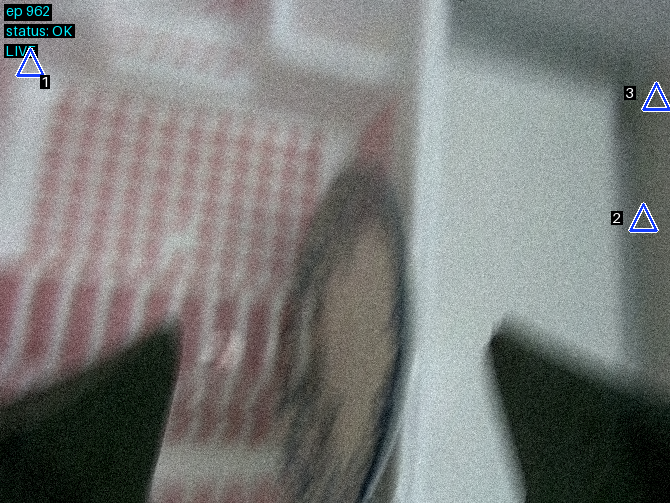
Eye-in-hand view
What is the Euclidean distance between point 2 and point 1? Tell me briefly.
The 3D distance between point 2 and point 1 comes to 0.610 m.

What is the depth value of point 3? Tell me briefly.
In this image, the depth of point 3 is roughly 0.587 m.

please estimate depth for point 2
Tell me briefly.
From where the picture was taken, point 2 is about 0.568 m away.

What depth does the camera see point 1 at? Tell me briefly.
Point 1 has a depth from the camera of 0.386 m.

